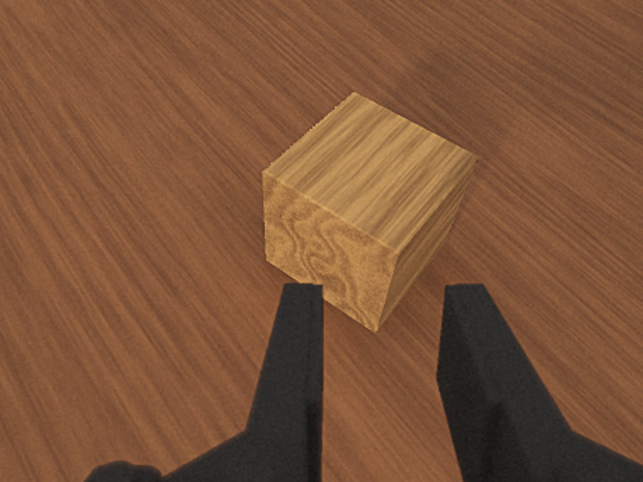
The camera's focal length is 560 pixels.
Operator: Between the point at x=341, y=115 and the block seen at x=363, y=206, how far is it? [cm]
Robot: approx. 4.9 centimeters
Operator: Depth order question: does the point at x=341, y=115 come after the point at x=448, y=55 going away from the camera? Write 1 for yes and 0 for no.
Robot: 0
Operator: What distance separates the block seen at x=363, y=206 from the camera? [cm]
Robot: approx. 20.3 centimeters
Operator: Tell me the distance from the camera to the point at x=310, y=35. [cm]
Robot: approx. 36.5 centimeters
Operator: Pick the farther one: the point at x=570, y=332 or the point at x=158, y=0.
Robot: the point at x=158, y=0
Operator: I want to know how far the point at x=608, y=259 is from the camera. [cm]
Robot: approx. 27.1 centimeters
